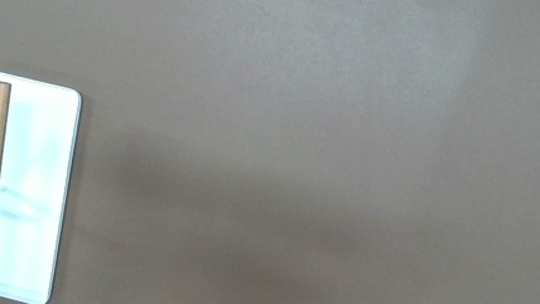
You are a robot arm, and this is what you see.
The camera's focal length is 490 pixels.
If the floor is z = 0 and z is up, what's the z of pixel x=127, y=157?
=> Its height is 0.0 inches.
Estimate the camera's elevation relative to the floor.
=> It's 19.3 inches up.
